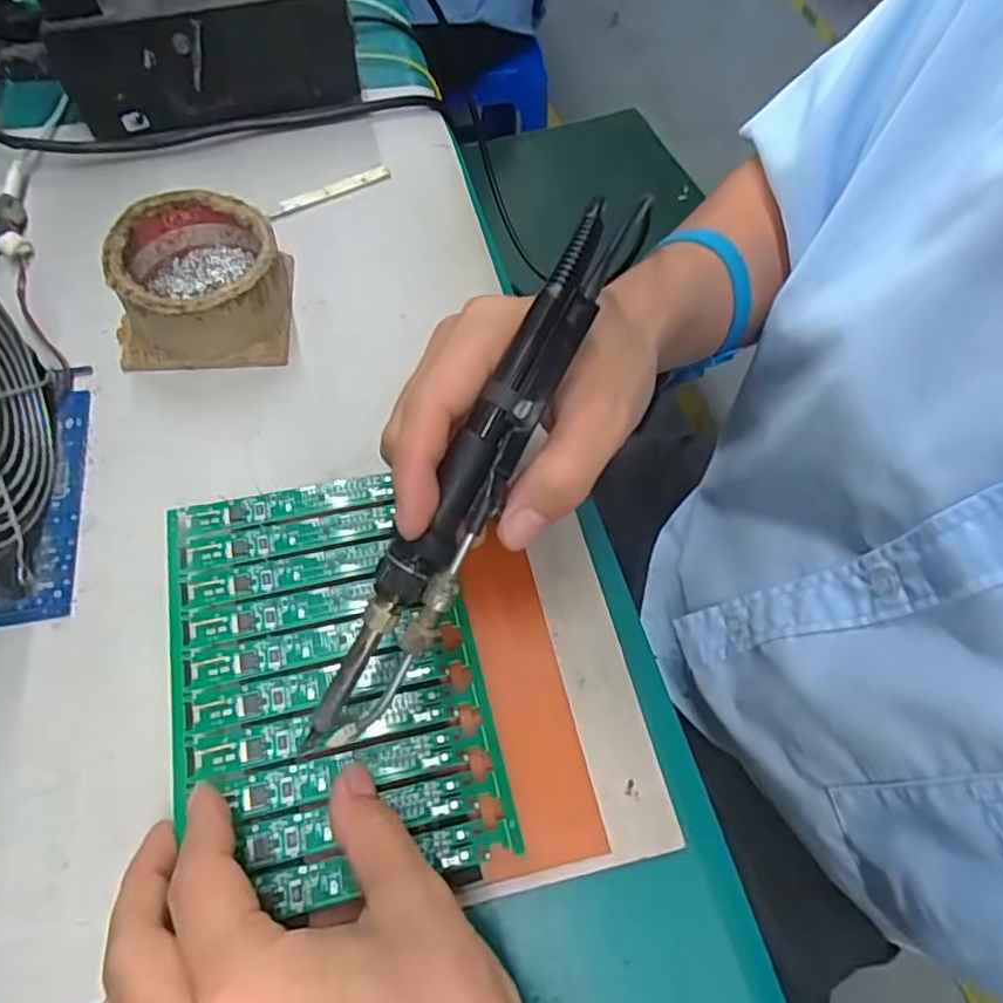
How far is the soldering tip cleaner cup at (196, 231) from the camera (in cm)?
35.2
